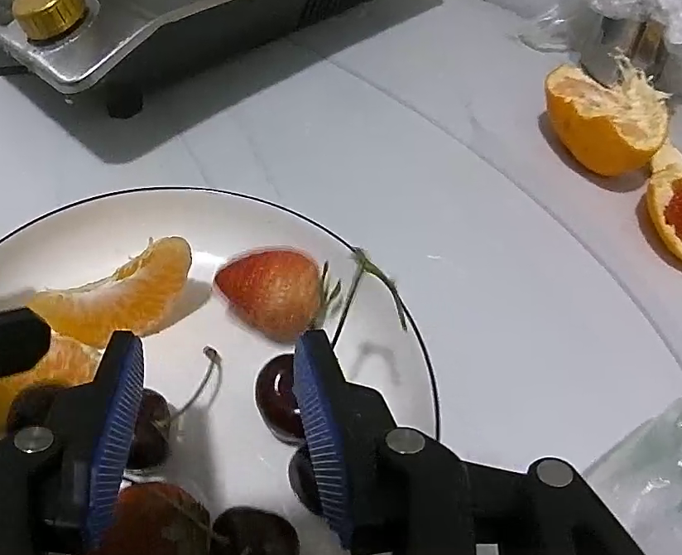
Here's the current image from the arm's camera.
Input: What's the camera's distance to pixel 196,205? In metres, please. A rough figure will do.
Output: I'd estimate 0.20m.
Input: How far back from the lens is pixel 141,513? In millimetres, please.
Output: About 121mm.
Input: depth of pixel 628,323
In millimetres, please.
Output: I'd say 245mm.
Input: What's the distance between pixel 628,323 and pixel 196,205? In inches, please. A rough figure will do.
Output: 9in or so.
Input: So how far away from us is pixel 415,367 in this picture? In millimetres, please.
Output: Depth: 172mm.
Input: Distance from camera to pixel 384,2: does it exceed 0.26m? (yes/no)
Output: Yes.
